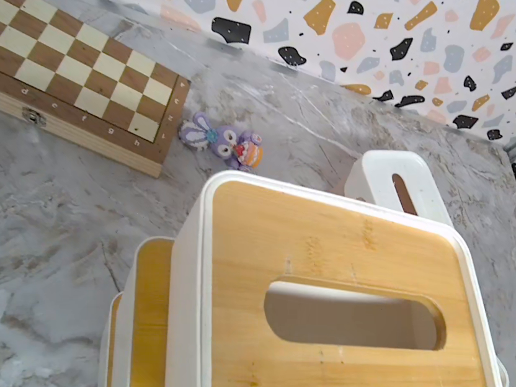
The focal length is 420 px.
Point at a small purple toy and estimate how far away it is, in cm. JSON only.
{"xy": [240, 150], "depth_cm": 48.7}
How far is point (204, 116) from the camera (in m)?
0.474
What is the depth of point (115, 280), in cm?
39.4
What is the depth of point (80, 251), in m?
0.387
